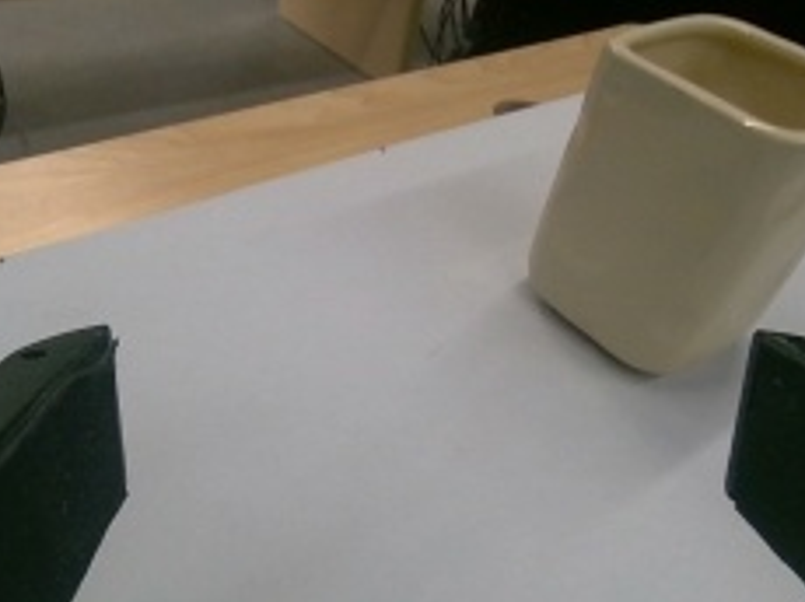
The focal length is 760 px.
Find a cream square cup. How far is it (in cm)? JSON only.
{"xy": [701, 187], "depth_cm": 24.2}
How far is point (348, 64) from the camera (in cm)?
209.5
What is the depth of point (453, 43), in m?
1.919
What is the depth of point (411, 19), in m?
1.870
